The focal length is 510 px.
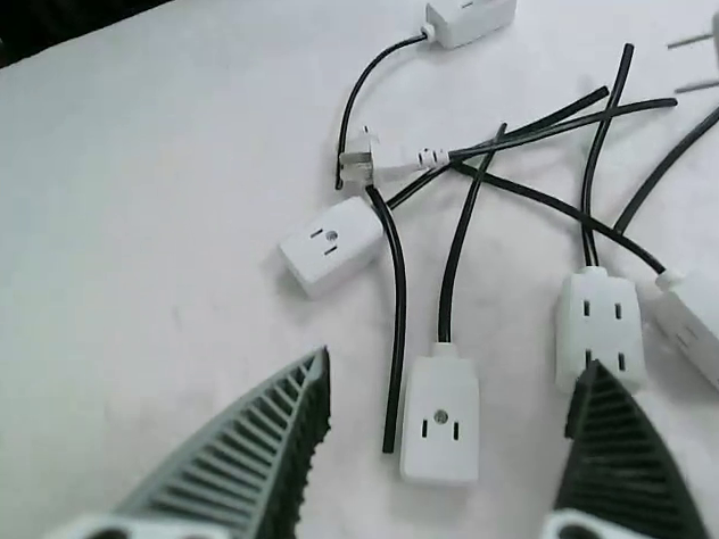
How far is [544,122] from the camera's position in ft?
0.887

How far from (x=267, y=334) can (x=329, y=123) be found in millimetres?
132

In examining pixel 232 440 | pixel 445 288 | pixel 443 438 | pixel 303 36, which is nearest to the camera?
pixel 232 440

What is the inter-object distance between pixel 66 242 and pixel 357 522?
0.728 feet

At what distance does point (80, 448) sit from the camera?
23.8cm

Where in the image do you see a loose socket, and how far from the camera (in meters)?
(438, 421), 0.200 meters

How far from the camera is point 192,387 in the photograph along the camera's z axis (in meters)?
0.243

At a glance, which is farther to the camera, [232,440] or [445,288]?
[445,288]

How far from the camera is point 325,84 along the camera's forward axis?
0.316m

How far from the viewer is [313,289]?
0.240 meters

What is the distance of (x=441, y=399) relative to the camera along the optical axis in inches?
7.95

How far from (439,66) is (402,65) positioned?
23 millimetres

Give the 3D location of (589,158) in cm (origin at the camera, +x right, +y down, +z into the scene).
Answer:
(11.4, -5.5, 25.6)

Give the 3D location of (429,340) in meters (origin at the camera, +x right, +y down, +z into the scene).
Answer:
(0.032, 0.032, 0.233)

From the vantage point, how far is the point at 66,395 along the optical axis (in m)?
0.252

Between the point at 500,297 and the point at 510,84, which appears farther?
the point at 510,84

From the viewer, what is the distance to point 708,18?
0.290 m

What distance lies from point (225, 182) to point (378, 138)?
91 mm
